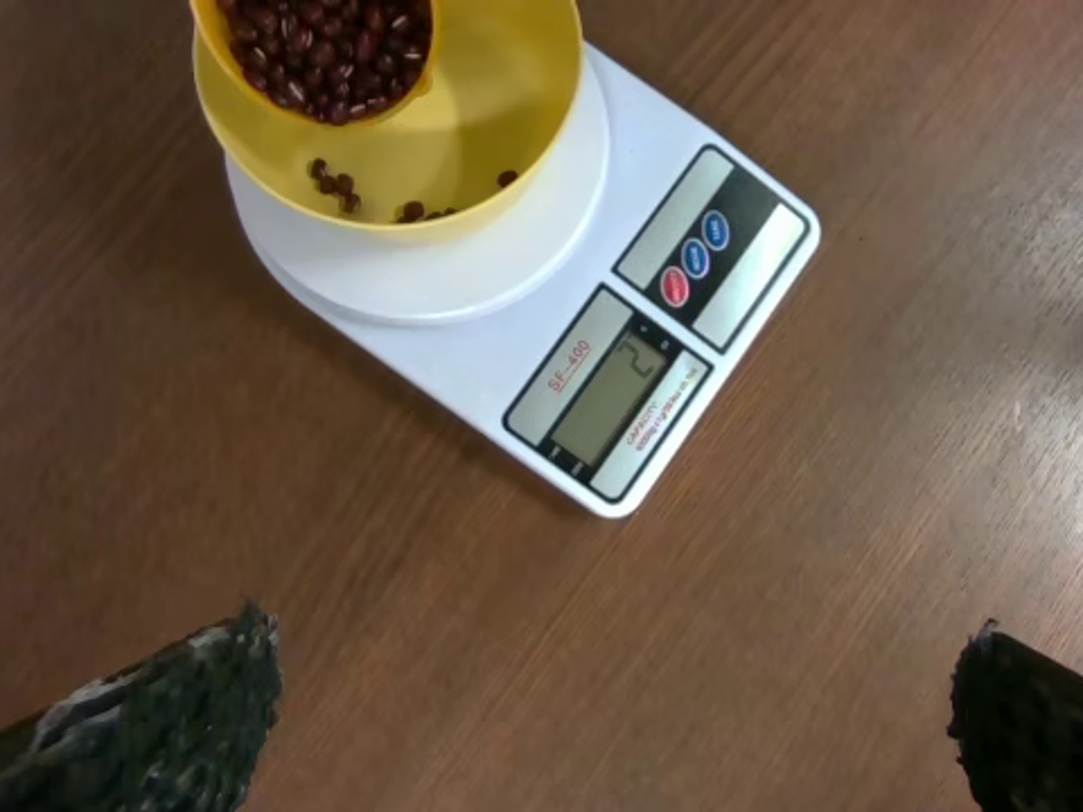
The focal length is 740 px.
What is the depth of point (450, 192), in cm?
26.2
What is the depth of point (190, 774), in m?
0.08
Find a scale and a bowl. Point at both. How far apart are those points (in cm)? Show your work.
Scale: at (569, 323), depth ≈ 28.4 cm
Bowl: at (474, 131), depth ≈ 26.0 cm
Gap across the image ≈ 7.3 cm
Depth gap = 28.4 - 26.0 = 2.4 cm
Total distance = √(gap across the image² + depth gap²) = √(7.3² + 2.4²) = 7.7 cm
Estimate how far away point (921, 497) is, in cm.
30.7
